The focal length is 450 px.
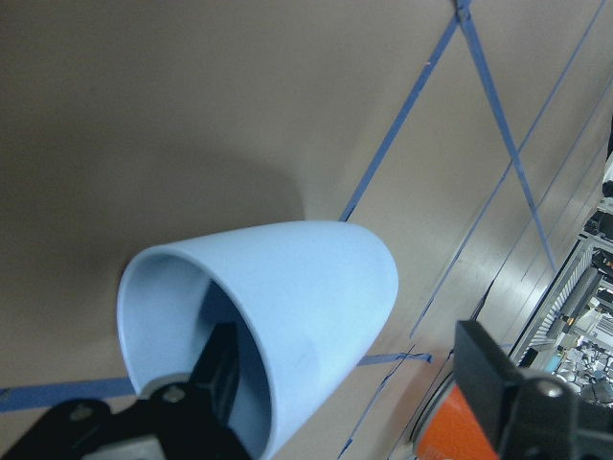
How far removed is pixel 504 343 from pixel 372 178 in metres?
0.94

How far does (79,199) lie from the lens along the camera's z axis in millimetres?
140

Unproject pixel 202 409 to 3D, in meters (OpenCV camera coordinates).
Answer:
(-0.025, 0.041, 0.100)

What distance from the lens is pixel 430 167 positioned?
0.32 meters

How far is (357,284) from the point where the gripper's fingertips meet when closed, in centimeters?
2.1

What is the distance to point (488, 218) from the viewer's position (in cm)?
48.7

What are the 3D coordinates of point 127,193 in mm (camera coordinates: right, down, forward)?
(-63, -12, 152)

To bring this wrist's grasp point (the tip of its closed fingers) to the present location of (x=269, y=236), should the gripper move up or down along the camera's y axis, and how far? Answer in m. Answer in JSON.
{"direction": "up", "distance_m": 0.036}

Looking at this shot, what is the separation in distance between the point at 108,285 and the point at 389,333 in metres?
0.30

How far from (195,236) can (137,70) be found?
7.0 centimetres

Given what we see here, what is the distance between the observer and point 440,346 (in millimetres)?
590

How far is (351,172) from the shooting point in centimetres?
24.7

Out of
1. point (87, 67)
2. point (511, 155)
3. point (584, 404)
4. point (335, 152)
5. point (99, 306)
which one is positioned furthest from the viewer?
point (511, 155)

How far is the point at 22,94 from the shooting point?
11.6 cm

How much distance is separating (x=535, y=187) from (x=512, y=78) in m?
0.27

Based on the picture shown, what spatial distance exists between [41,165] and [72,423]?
7.3cm

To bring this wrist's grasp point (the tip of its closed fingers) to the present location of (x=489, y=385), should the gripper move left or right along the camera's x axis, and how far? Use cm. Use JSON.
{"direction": "right", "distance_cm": 3.6}

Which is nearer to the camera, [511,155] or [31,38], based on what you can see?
[31,38]

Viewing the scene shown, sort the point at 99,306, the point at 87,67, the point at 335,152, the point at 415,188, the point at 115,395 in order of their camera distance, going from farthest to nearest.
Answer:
the point at 415,188
the point at 335,152
the point at 115,395
the point at 99,306
the point at 87,67

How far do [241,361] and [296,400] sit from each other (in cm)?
3.9

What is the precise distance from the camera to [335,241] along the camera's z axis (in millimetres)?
176

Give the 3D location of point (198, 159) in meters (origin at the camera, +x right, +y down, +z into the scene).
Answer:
(-0.043, -0.026, 0.167)

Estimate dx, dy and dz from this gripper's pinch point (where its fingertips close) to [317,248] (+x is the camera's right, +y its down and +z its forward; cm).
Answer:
(-1.0, -3.1, 0.5)

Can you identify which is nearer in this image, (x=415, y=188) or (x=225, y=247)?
(x=225, y=247)

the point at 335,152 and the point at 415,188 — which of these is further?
the point at 415,188

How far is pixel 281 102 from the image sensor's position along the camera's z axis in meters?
0.18

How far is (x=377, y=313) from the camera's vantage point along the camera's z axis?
0.18 metres
